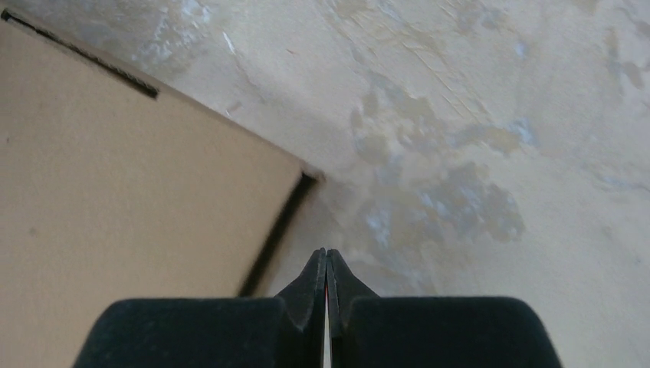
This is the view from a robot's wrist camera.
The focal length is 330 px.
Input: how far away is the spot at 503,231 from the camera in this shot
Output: 20.1 cm
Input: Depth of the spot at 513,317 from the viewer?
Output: 3.3 cm
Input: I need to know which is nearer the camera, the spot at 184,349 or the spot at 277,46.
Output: the spot at 184,349
